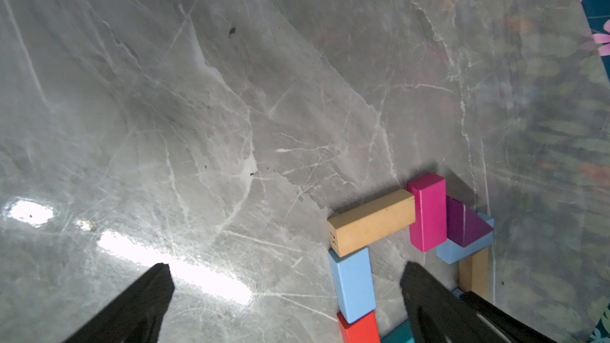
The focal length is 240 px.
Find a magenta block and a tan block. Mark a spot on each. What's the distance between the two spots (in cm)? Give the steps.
Magenta block: at (429, 188), depth ≈ 20.6 cm
Tan block: at (368, 222), depth ≈ 18.9 cm
Offset in the image plane ≈ 6.1 cm
Depth offset = 20.6 − 18.9 = 1.7 cm
Straight-line distance = √(offset in the image plane² + depth offset²) = √(6.1² + 1.7²) = 6.3 cm
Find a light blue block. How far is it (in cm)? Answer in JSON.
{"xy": [351, 270], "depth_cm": 19.2}
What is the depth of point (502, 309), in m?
0.32
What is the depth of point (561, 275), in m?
0.36
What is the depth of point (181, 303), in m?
0.16
